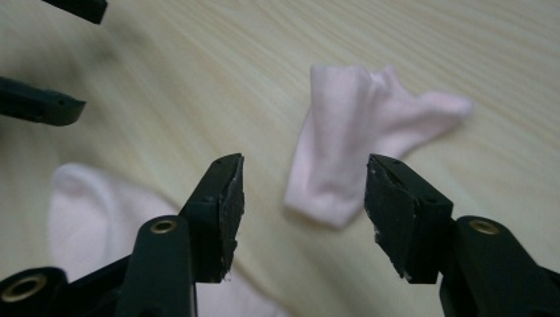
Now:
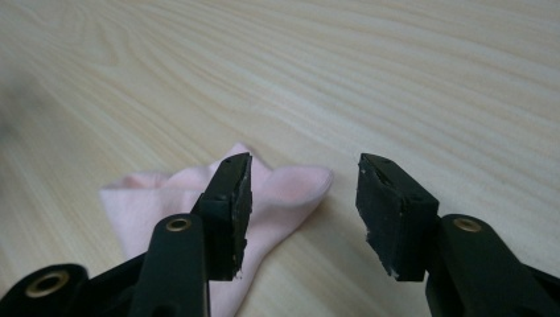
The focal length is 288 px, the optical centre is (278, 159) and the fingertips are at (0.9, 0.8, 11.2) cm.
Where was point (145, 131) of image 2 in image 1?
[273, 71]
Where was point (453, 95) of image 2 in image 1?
out of view
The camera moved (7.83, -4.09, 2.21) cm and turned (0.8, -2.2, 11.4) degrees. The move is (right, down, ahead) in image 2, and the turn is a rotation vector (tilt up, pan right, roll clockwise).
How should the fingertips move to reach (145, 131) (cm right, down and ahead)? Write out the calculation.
Match in image 1: (273, 71)
Lens distortion: small
Without the rotation = (273, 71) rotated by (-0.8, 2.2, -11.4) degrees = (267, 77)
Parallax in x = 267 − 145 = 122 px
Pixels from centre = 267 − 278 = -11 px
Depth = (focal length × move right − pixels from centre × move ahead) ÷ parallax = (288 × 7.83 − (-11) × 2.21) ÷ 122 = (2255.04 − (-24.31)) ÷ 122 = 2279.35 ÷ 122 = 18.7 cm
Right of the camera = (x − centre x) × depth ÷ focal length = (145 − 278) × 18.7 ÷ 288 = -8.6 cm
Down from the camera = (y − centre y) × depth ÷ focal length = (131 − 159) × 18.7 ÷ 288 = -1.8 cm
From the fingertips = (right, down, depth) − fingertips = (-8.6, -1.8, 18.7) − (0.9, 0.8, 11.2) = (-9.5, -2.6, 7.5) cm
Would closing now pinch that exact spot? no
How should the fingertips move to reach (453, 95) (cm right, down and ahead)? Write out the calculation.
Match in image 1: out of view, so can't triangulate
Depth by eye ≈ 14.8 cm
Right of the camera = (x − centre x) × depth ÷ focal length = (453 − 278) × 14.8 ÷ 288 = 9.0 cm
Down from the camera = (y − centre y) × depth ÷ focal length = (95 − 159) × 14.8 ÷ 288 = -3.3 cm
From the fingertips = (right, down, depth) − fingertips = (9.0, -3.3, 14.8) − (0.9, 0.8, 11.2) = (8.1, -4.1, 3.6) cm
Would closing now pinch that exact spot? no
